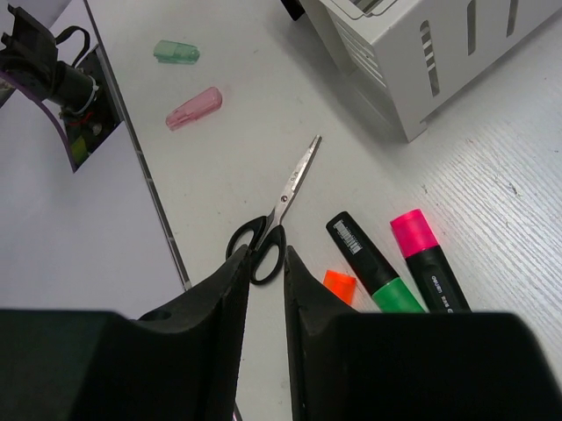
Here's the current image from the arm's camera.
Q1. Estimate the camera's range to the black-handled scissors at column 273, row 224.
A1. 13.4 in.

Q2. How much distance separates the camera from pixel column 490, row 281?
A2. 9.7 in.

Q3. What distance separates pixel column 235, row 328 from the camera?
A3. 4.6 in.

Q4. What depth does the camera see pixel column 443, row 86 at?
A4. 10.0 in.

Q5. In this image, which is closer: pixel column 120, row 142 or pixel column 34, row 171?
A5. Pixel column 120, row 142.

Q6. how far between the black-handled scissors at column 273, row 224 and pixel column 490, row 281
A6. 7.5 in.

